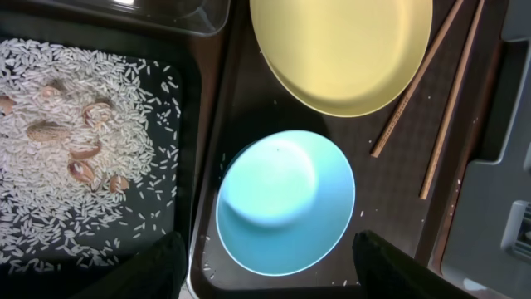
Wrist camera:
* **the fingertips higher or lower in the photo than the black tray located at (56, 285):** higher
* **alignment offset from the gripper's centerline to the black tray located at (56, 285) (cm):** 15.8 to the left, then 10.7 down
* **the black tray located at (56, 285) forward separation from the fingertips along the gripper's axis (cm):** 6.4
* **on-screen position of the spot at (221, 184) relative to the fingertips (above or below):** above
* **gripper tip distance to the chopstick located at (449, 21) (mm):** 327
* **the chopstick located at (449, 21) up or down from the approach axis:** up
